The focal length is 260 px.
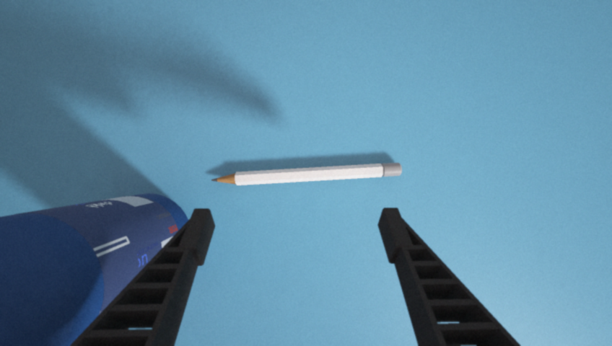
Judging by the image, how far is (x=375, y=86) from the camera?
0.164 meters

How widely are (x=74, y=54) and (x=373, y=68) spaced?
0.193 metres

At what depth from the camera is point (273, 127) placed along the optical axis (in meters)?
0.165

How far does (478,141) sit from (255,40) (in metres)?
0.157

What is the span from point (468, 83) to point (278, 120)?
0.124 meters

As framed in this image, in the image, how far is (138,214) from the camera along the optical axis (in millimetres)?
129

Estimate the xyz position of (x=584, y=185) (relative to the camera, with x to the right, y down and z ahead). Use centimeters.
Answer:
(17.9, 0.8, 16.5)

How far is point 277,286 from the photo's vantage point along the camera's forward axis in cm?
16.8

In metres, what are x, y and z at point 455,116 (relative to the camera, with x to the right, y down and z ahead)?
(0.096, -0.036, 0.164)

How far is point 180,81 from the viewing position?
0.165 m

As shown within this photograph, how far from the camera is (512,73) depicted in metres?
0.163

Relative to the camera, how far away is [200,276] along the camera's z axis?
168 millimetres

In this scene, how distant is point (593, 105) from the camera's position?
16.4 centimetres

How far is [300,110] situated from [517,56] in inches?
5.59
